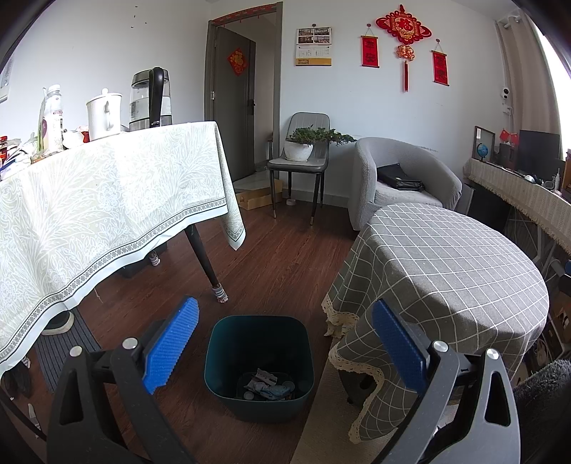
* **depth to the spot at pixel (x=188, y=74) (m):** 1.59
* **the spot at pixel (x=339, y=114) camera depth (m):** 1.59
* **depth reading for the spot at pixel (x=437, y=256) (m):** 0.32
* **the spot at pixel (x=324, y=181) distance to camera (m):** 1.82
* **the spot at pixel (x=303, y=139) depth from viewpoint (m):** 1.40
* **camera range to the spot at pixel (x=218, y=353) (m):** 0.46
